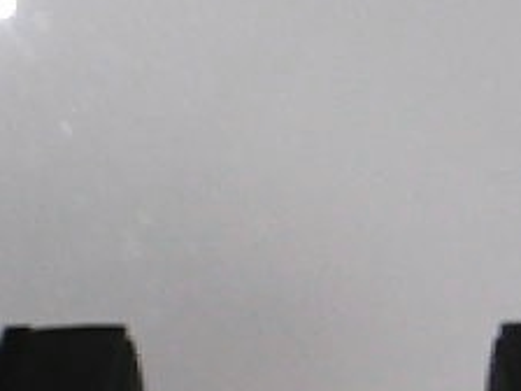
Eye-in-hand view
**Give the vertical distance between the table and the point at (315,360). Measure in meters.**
Its height is 0.000 m.

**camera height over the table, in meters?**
The camera is at 0.322 m.

